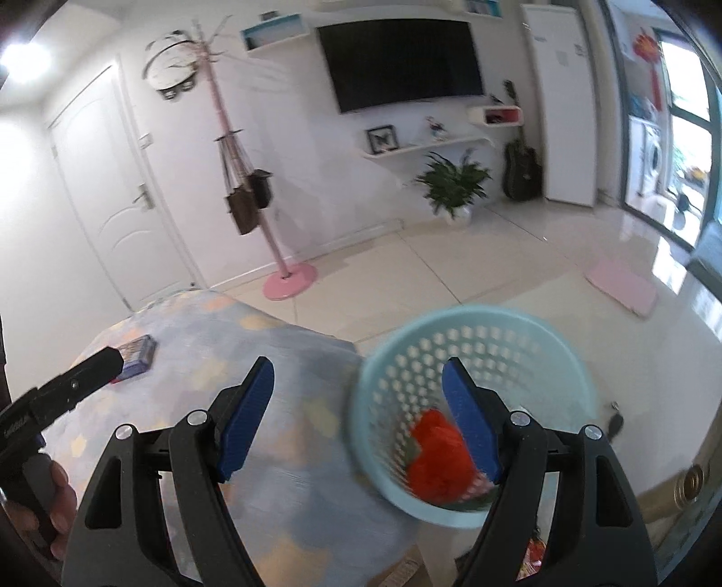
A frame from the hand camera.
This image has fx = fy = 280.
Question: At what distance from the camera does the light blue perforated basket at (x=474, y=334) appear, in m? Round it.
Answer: 0.35

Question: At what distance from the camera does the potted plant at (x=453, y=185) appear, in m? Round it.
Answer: 1.52

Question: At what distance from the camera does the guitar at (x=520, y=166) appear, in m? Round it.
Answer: 1.75

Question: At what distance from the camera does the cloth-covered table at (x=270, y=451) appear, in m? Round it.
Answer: 0.18

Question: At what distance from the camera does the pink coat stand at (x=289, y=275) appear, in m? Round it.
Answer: 1.75

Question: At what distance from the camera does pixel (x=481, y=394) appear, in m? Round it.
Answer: 0.09

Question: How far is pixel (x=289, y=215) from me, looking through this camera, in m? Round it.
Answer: 1.73

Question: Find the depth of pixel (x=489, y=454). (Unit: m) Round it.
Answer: 0.07

